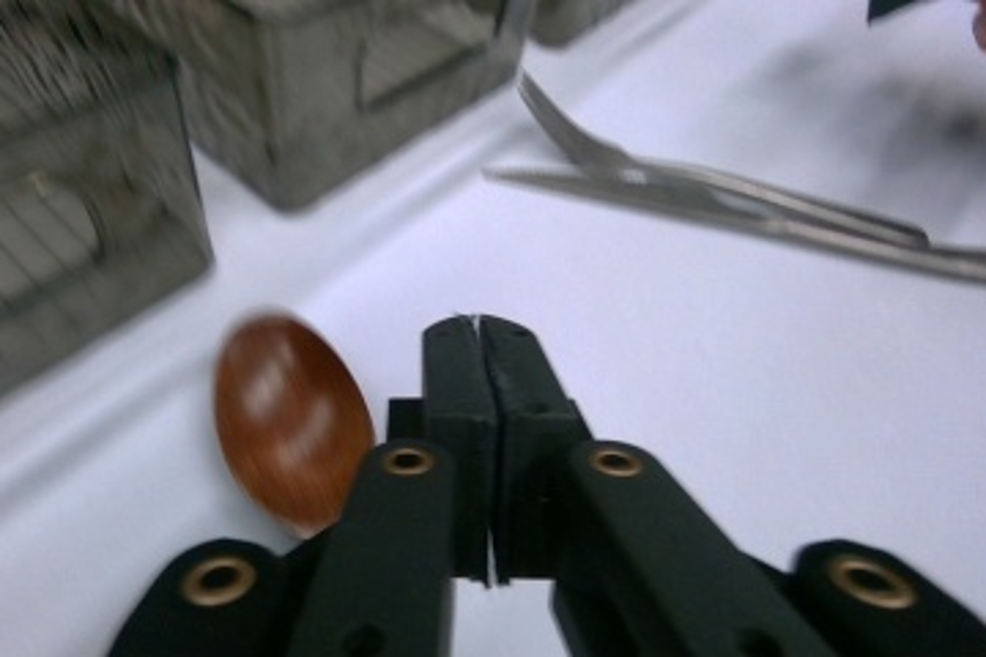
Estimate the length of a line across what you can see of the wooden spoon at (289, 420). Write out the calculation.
Real size ≈ 4.3 cm
Edge pixels: (235, 475), (343, 366)
Apparent size = √((343 − 235)² + (475 − 366)²) = 153 px
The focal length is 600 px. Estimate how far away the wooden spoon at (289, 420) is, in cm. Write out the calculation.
Depth = focal length × real size / apparent size = 600 × 4.3 / 153 = 16.9 cm
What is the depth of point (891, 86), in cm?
33.4
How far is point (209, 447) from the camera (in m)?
0.176
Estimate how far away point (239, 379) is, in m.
0.171
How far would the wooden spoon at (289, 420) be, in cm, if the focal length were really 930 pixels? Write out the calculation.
Depth = focal length × real size / apparent size = 930 × 4.3 / 153 = 26.1 cm
